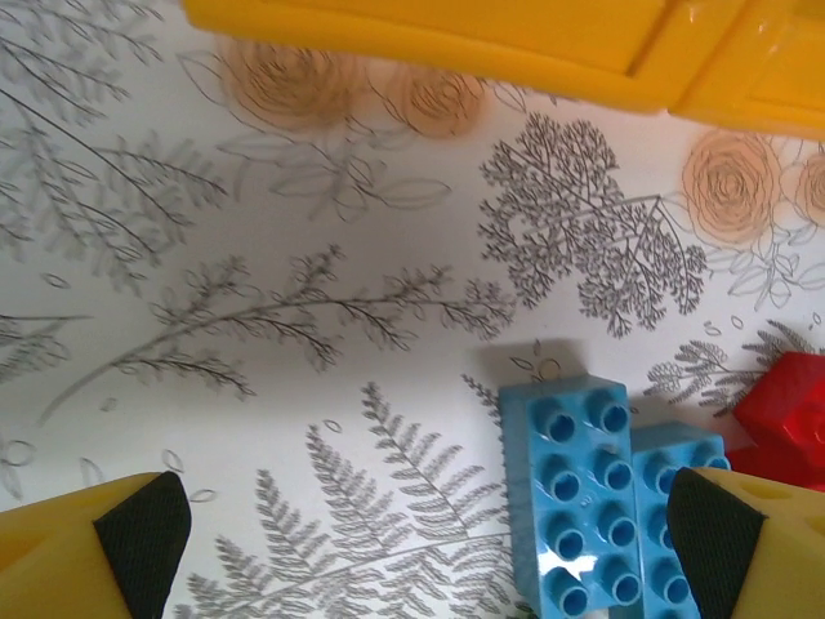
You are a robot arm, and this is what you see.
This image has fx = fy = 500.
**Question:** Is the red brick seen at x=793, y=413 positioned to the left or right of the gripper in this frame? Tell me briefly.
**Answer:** Hmm, right.

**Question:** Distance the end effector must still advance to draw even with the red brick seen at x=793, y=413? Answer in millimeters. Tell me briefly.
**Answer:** About 58 millimetres along the axis.

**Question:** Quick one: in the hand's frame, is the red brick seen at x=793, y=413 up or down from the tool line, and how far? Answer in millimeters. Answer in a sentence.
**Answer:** It's 26 millimetres down in the gripper's frame.

